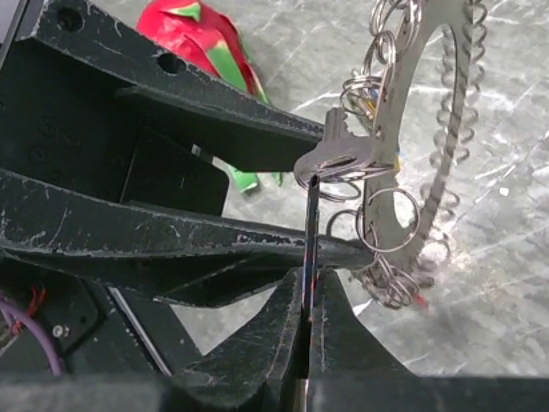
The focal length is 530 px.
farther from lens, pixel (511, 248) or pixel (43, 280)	pixel (43, 280)
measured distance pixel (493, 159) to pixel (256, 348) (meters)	0.340
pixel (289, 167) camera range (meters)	0.210
